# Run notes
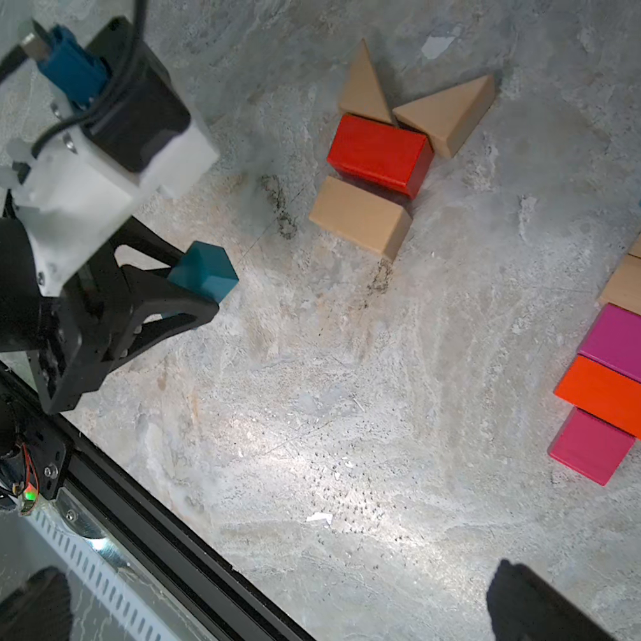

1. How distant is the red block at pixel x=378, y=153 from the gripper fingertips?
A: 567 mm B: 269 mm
B
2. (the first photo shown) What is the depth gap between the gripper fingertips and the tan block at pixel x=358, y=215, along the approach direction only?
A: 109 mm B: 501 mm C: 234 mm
C
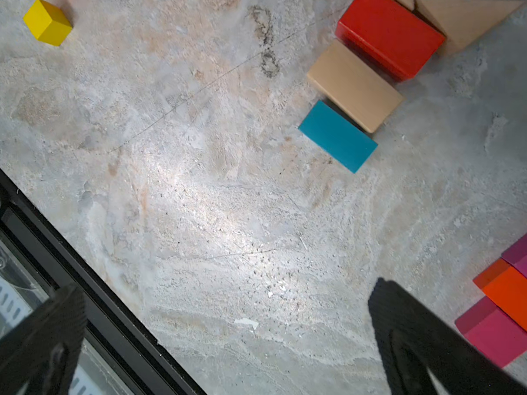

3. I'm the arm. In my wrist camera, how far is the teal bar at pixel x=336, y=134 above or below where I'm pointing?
6 mm up
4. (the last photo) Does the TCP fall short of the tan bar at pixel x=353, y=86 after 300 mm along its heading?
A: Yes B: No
B
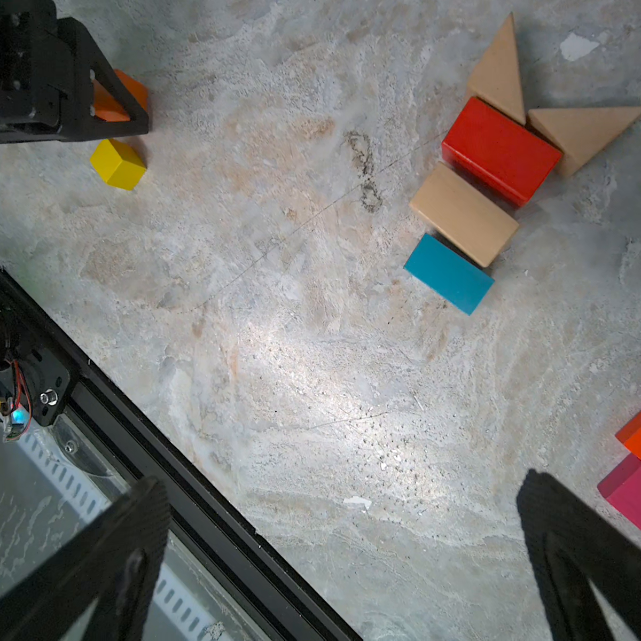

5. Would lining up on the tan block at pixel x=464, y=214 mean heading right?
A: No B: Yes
B
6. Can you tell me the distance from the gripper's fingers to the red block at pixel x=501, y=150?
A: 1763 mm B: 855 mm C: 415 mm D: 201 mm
D
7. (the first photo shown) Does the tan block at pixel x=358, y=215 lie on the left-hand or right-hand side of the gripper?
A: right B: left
A
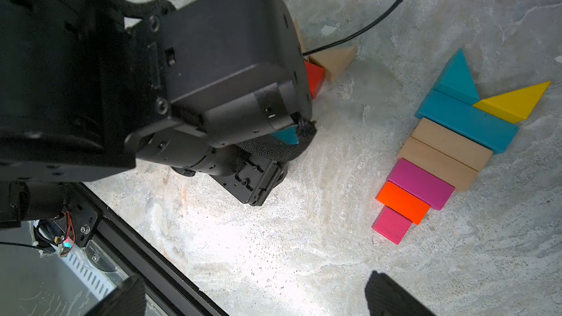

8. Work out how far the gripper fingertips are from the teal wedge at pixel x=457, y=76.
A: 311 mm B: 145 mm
A
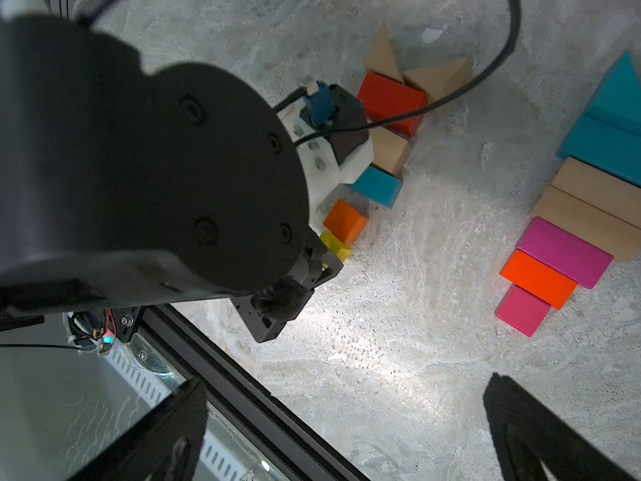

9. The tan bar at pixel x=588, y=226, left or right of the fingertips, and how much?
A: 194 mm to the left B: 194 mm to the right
B
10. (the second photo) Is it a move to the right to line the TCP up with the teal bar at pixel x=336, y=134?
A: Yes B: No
A
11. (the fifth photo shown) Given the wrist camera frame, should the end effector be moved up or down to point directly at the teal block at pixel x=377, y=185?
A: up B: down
A
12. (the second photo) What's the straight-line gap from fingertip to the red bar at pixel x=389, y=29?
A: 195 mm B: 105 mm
A
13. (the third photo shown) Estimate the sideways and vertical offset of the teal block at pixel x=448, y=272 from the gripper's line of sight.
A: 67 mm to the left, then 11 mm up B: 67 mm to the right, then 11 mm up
B
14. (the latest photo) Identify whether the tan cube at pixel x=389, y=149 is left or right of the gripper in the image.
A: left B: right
B
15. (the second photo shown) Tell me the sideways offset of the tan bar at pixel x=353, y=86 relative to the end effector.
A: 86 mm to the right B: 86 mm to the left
A
